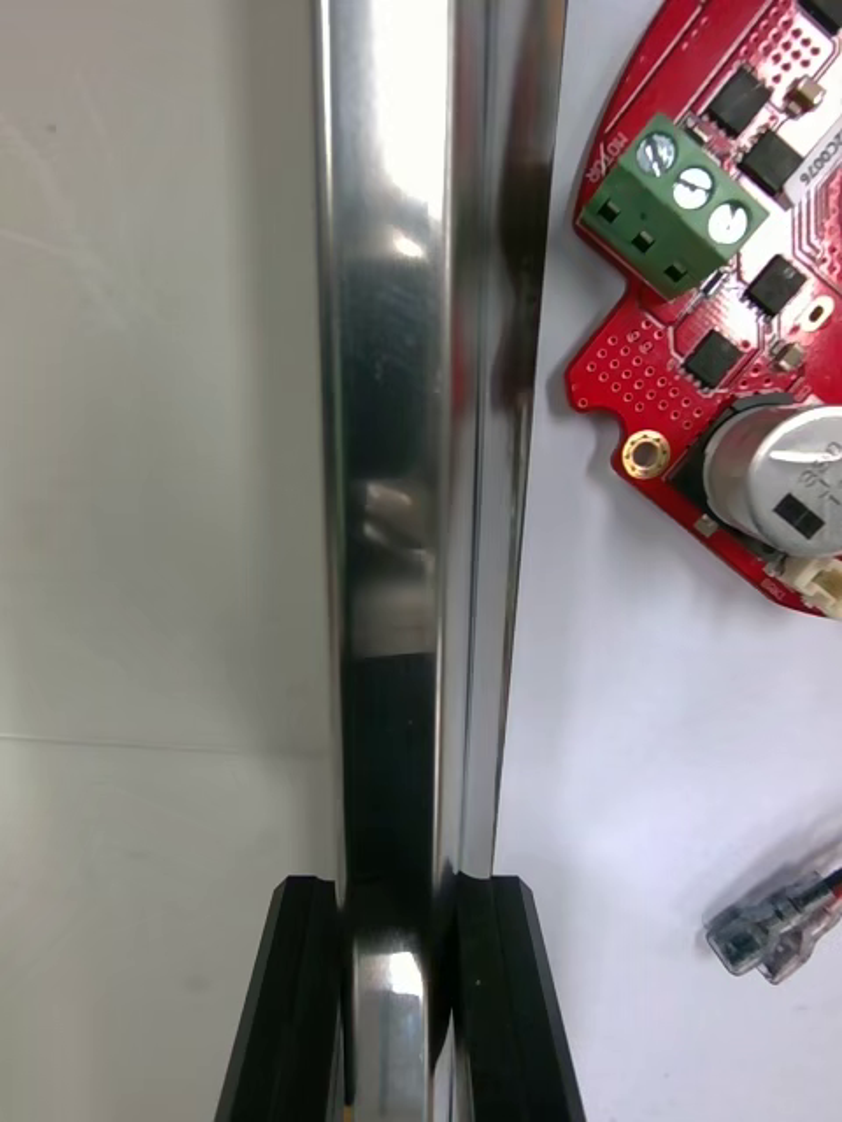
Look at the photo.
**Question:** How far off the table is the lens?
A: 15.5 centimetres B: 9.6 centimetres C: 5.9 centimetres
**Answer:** B

